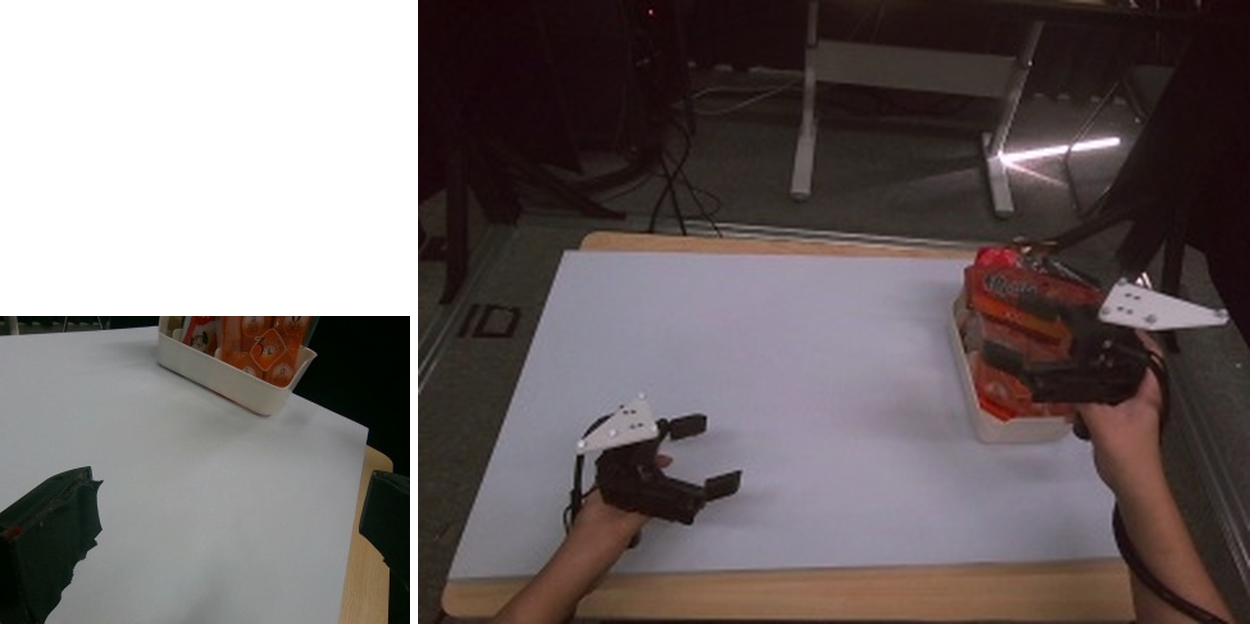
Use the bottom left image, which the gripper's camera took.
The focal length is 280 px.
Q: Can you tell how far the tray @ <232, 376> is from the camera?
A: 0.401m
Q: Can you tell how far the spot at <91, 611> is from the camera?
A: 0.152m
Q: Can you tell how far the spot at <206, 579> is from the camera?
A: 0.188m
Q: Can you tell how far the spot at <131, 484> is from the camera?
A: 0.235m
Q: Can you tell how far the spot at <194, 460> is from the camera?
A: 0.287m
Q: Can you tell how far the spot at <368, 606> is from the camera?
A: 0.212m
